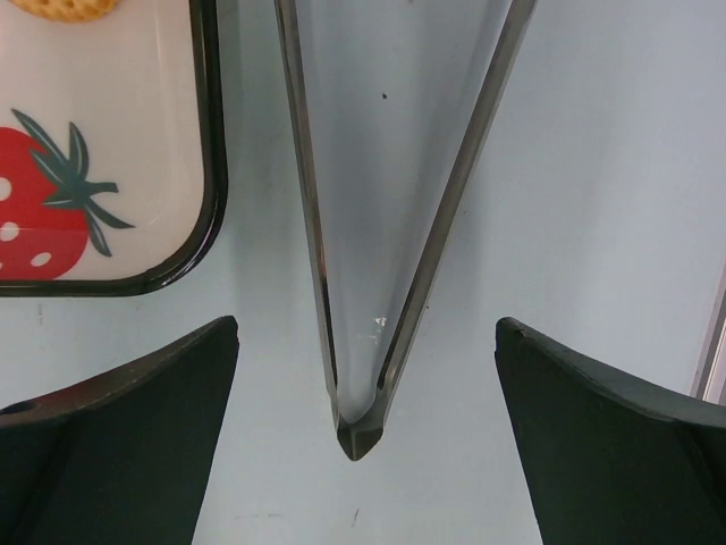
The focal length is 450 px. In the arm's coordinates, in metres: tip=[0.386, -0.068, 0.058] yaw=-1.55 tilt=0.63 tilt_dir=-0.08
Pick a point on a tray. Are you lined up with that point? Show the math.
Tray: pixel (115, 159)
Spot straight below the gripper: (359, 290)
Offset right in the picture ≈ -0.089 m
Offset up in the picture ≈ 0.055 m
Picture right, in the arm's axes = (cos(yaw), sin(yaw)) = (cos(-1.55), sin(-1.55)) = (0.021, -1.000)
Picture up, in the arm's axes = (-sin(yaw), cos(yaw)) = (1.000, 0.021)
Move = offset right × picture right + offset up × picture up = -0.089 × (0.021, -1.000) + 0.055 × (1.000, 0.021) = (0.053, 0.090) m
Target = tip + move = (0.386, -0.068) + (0.053, 0.090) = (0.439, 0.022) m
Distance to move = √(0.053² + 0.090²) = 0.104 m
Lined up (within 0.02 m)? 0.104 ≥ 0.02, so no
